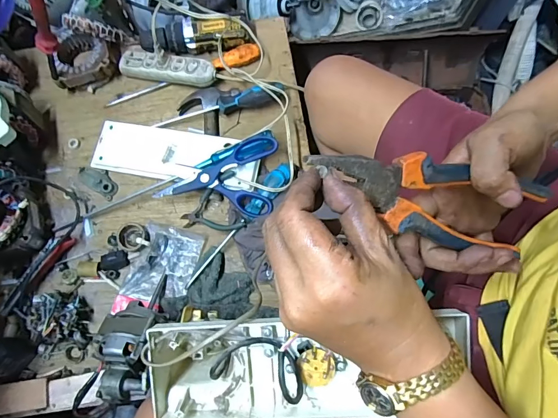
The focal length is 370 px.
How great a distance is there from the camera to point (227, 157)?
0.585m

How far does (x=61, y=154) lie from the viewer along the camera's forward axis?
0.645 m

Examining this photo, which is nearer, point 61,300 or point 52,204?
point 61,300

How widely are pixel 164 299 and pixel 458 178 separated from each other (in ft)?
1.467

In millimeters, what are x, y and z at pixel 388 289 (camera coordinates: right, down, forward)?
(54, 40, 186)

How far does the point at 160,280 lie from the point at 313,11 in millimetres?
692

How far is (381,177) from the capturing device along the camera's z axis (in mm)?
240

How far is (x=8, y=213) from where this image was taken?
52.0 centimetres

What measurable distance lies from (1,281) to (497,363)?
2.175 ft

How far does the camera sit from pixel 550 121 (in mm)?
282

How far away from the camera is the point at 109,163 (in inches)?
24.49

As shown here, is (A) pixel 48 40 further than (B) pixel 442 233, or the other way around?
(A) pixel 48 40

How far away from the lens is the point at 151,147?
2.053ft

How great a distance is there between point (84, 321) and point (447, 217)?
1.718 ft

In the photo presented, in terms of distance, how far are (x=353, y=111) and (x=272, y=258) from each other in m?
0.407

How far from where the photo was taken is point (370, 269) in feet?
0.606

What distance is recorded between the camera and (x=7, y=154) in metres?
0.546

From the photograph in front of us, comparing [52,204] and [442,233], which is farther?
[52,204]

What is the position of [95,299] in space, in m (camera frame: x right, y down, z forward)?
(-0.287, 0.142, 0.563)

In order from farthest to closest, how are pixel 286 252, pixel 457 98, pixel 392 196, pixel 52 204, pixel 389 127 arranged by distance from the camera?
pixel 457 98 → pixel 52 204 → pixel 389 127 → pixel 392 196 → pixel 286 252

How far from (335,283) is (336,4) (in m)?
0.897

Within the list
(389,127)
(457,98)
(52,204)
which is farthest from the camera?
(457,98)

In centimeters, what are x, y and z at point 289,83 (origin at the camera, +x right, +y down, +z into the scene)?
(1.8, -22.6, 69.2)
